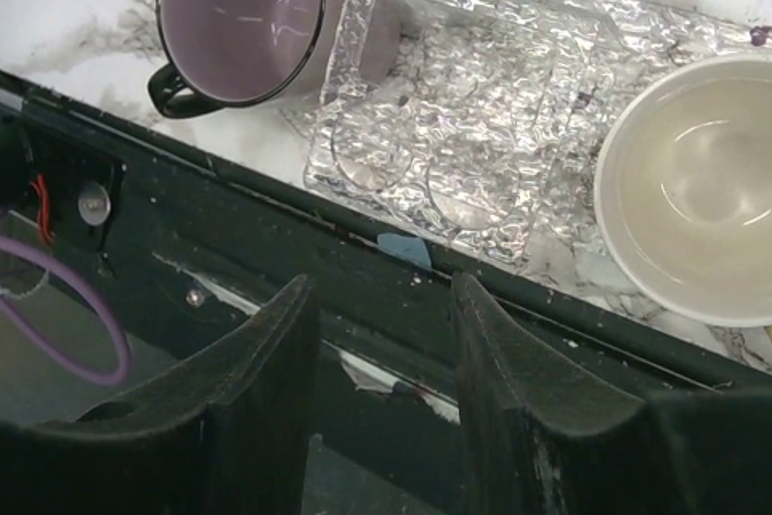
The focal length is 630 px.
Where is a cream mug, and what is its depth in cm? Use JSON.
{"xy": [743, 188], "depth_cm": 27.2}
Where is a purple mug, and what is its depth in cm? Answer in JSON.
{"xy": [236, 4], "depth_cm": 31.9}
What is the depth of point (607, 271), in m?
0.304
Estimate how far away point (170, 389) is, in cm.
8.3
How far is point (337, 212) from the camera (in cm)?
36.5
